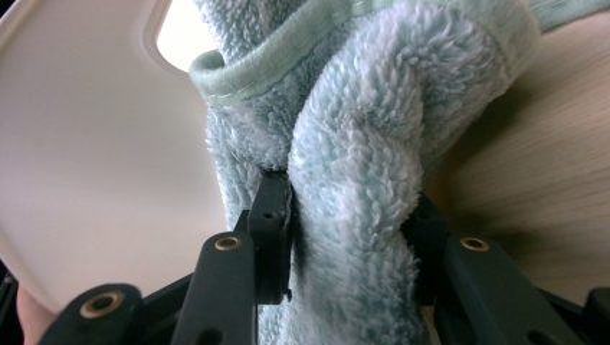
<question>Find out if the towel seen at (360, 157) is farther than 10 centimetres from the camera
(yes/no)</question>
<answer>no</answer>
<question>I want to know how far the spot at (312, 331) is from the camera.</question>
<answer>7.4 centimetres</answer>
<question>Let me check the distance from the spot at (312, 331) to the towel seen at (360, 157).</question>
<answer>4.3 centimetres</answer>
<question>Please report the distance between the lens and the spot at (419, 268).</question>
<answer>7.3 centimetres</answer>
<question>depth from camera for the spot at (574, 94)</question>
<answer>8.9 centimetres</answer>
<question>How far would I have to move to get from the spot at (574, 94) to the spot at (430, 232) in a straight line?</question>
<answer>6.2 centimetres</answer>
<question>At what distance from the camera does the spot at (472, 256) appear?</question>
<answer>6.4 centimetres</answer>
